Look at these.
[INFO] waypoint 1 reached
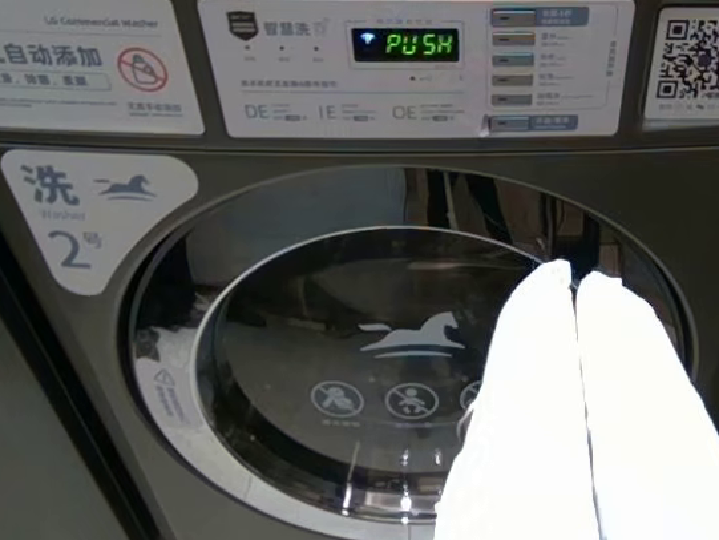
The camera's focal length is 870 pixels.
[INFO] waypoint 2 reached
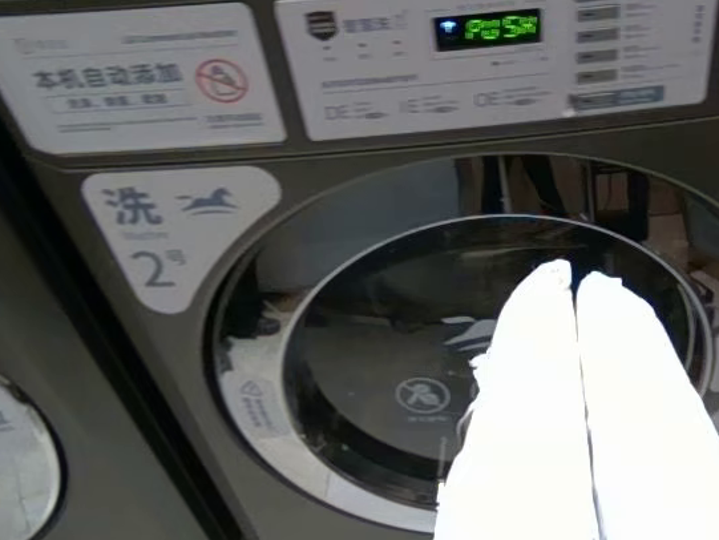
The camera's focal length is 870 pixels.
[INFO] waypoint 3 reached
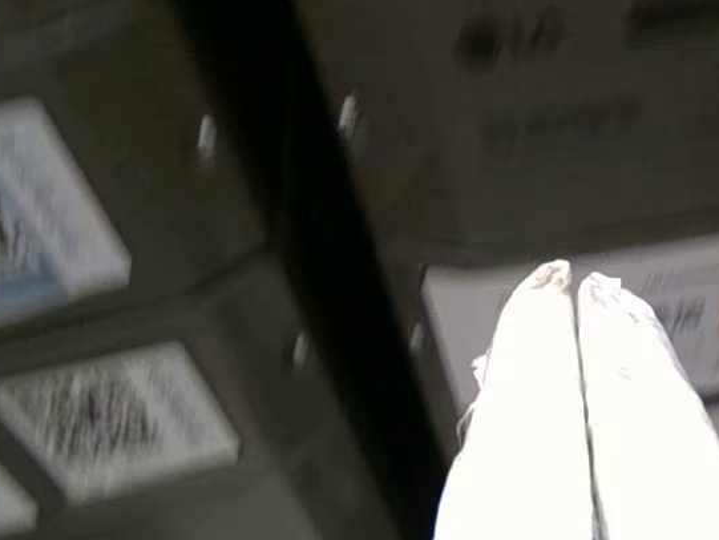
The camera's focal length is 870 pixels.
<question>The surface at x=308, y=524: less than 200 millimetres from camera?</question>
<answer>no</answer>
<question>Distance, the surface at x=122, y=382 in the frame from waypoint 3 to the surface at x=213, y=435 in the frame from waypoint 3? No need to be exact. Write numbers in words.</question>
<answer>fifty-nine millimetres</answer>
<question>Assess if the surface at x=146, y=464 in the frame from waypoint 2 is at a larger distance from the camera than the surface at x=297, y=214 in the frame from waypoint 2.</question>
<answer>yes</answer>
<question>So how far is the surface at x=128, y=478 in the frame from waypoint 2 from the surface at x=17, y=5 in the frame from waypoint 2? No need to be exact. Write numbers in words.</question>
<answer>five hundred sixty-three millimetres</answer>
